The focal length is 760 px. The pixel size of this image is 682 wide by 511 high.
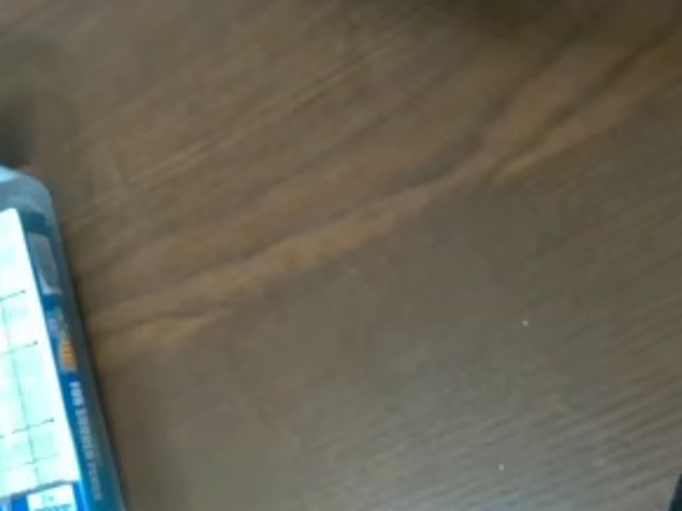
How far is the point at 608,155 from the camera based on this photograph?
1.098 ft

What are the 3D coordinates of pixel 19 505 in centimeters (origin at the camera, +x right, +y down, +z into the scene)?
(-15.4, 12.0, 35.4)

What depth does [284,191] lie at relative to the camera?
372 millimetres

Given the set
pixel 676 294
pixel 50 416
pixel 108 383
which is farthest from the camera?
pixel 108 383

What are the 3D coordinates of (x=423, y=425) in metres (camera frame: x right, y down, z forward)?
(0.036, 0.076, 0.344)

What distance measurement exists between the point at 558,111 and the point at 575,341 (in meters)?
0.100

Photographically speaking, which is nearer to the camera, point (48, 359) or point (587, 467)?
point (587, 467)

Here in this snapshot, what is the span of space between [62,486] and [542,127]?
27.7 centimetres

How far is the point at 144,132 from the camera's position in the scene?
397 millimetres

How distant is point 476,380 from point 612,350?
5.8cm

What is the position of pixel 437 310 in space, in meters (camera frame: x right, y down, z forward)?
(0.042, 0.025, 0.347)

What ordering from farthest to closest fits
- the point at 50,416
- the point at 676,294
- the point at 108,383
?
the point at 108,383 → the point at 50,416 → the point at 676,294

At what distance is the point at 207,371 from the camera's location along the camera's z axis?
0.374 metres

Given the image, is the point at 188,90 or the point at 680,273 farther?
the point at 188,90

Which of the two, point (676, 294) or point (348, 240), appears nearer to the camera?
point (676, 294)

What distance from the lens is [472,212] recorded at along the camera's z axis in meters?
0.347

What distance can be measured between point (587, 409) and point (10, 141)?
331mm

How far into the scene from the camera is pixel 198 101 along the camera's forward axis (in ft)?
1.279

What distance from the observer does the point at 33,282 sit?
368mm

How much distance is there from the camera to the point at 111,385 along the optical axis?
38.8 centimetres

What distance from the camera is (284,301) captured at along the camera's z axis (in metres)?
0.367

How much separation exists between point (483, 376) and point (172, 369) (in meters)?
0.153

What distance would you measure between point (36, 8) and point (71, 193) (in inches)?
4.47
